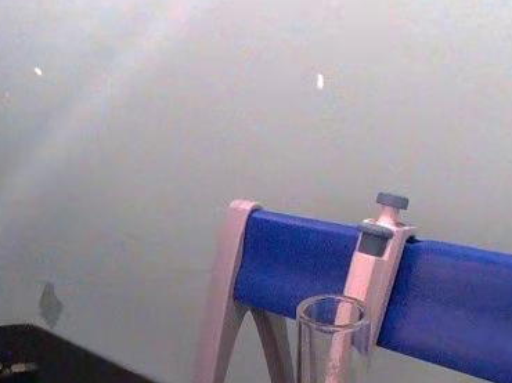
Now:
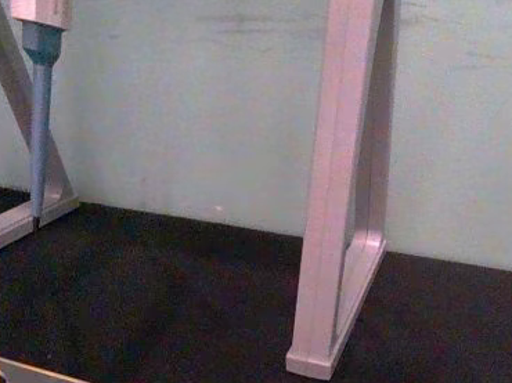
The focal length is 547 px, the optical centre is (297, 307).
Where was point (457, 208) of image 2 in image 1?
out of view
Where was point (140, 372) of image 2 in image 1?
out of view
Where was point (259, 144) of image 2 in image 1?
out of view
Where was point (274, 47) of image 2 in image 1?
out of view
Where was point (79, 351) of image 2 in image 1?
out of view
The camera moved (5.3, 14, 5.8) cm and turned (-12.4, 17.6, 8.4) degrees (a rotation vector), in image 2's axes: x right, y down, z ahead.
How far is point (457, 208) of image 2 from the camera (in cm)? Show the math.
In image 1: out of view, so can't triangulate
Depth ≈ 41.1 cm
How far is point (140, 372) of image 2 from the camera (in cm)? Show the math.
In image 1: out of view, so can't triangulate
Depth ≈ 29.7 cm
